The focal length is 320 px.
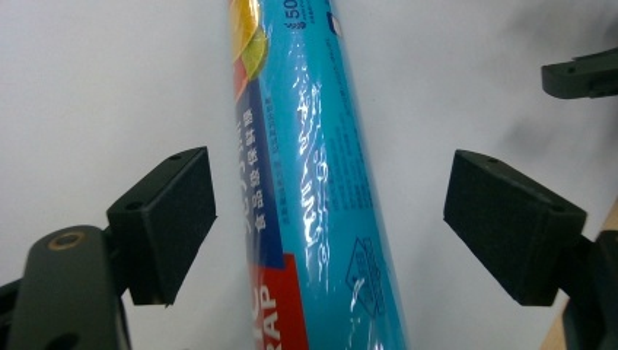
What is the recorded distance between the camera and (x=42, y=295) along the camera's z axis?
0.053 metres

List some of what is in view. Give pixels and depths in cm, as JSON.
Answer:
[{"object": "roll", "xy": [314, 181], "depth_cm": 11.5}]

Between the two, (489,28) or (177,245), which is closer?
(177,245)

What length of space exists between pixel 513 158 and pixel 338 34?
0.126 metres

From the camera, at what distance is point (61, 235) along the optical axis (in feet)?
0.224

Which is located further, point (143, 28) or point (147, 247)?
point (143, 28)

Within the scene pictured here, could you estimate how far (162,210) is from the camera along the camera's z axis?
0.075m

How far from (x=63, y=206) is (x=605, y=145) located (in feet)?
1.027

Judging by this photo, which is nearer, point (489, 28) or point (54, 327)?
point (54, 327)

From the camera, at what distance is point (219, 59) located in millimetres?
195

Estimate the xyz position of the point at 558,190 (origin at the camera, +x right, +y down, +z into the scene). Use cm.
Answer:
(14.4, 0.9, 18.1)

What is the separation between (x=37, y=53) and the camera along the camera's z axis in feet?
0.626

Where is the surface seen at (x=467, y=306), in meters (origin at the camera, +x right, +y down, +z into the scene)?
(0.080, 0.067, 0.159)

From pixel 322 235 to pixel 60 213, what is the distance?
0.477 feet

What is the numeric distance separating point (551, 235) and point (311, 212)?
0.068 metres

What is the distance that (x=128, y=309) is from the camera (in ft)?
0.499

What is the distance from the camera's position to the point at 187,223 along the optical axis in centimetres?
8.7

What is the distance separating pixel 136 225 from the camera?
6.9 cm
